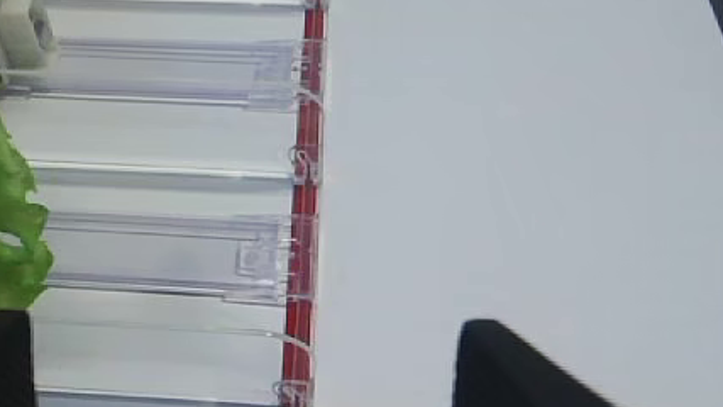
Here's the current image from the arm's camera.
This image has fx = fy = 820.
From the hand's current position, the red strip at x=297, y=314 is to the right.
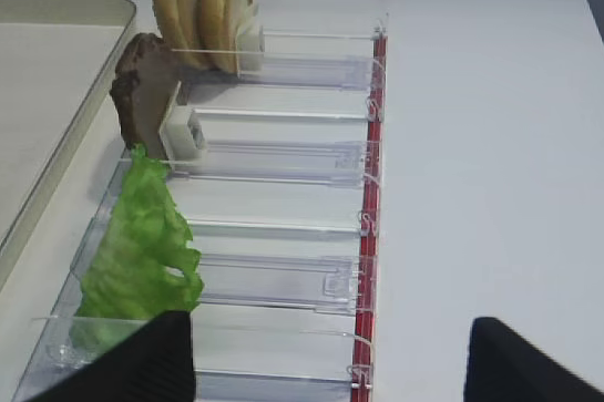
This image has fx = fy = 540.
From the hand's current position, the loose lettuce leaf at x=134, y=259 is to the left.
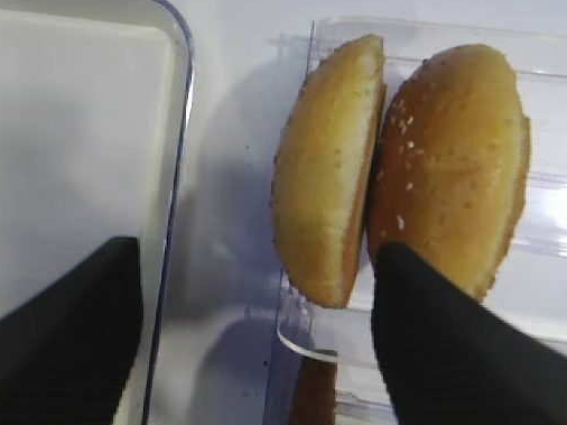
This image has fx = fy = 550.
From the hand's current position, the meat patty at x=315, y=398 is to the right.
